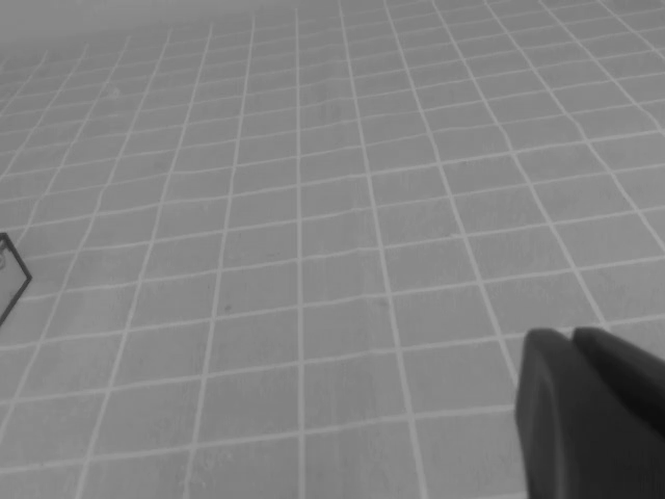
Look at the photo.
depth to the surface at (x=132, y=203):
47.3 cm
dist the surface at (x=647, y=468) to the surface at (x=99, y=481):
27.7 cm
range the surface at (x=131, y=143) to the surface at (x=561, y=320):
38.7 cm
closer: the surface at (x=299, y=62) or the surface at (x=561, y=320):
the surface at (x=561, y=320)
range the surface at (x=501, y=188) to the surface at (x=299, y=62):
29.2 cm
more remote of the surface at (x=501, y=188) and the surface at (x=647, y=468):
the surface at (x=501, y=188)
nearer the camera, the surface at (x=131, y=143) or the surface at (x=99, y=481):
the surface at (x=99, y=481)
